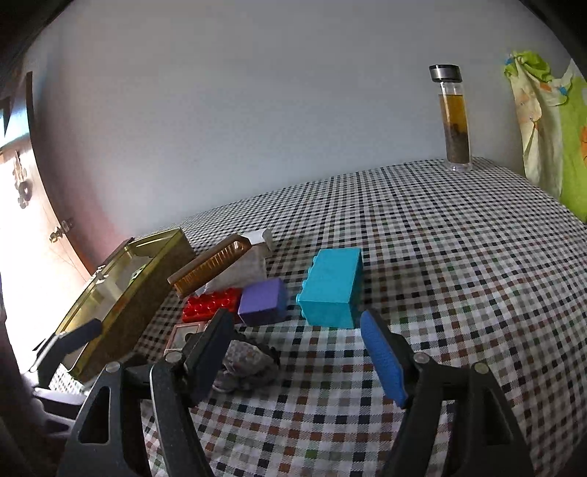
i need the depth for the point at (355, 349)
14cm
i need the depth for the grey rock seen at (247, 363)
13cm
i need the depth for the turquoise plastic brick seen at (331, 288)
16cm
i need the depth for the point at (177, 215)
60cm
